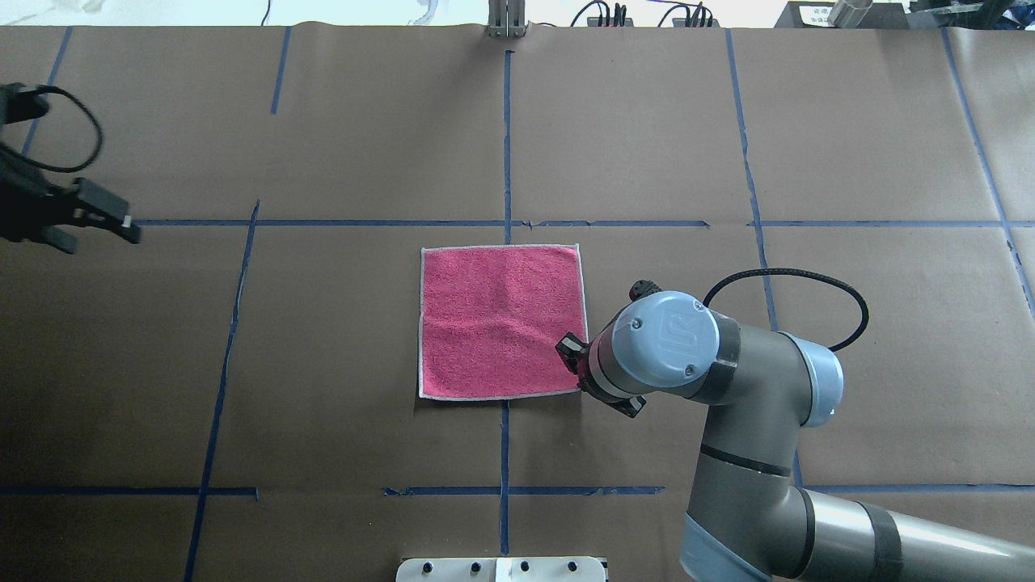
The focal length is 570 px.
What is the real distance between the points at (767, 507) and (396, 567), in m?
0.474
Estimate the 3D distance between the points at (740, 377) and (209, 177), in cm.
86.9
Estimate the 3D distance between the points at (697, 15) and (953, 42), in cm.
45.8
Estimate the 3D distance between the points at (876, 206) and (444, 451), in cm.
77.7
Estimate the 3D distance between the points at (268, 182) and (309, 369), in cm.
32.7
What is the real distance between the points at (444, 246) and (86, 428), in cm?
55.3
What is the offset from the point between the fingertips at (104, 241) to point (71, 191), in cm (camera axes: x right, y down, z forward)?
4.1, -4.2, -10.2
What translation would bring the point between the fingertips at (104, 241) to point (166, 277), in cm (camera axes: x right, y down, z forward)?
-3.0, 4.0, 16.9
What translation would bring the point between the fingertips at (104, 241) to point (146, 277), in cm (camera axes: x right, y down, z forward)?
-5.9, 4.1, 16.7
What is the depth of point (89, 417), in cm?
78.8
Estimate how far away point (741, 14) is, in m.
1.196
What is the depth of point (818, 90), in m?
0.990
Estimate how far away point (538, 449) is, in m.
0.776
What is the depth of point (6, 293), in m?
0.847
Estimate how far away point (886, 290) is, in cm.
86.0
